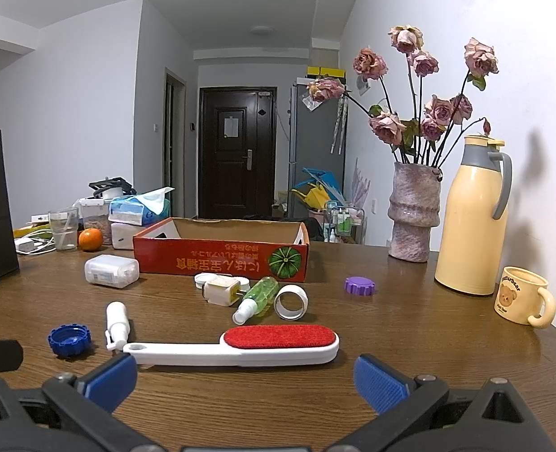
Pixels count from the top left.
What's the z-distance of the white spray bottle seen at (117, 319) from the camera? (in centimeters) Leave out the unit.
35.5
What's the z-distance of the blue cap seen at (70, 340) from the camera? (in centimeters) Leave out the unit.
30.2
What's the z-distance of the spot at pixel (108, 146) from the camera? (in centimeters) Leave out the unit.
276.1
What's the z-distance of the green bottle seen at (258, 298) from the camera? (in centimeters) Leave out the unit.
45.3
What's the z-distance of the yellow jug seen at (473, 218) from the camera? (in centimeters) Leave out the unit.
55.9
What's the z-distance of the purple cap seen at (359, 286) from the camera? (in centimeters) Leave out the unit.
54.4
